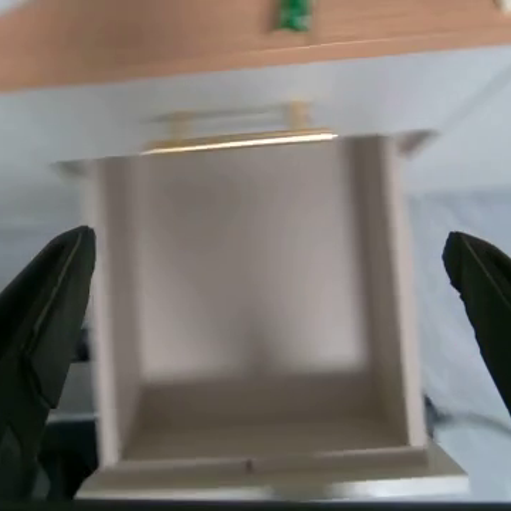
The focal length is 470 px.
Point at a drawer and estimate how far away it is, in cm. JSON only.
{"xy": [251, 303], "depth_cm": 63.0}
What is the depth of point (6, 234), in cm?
100.4
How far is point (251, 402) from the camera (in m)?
0.637
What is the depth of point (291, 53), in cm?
24.2
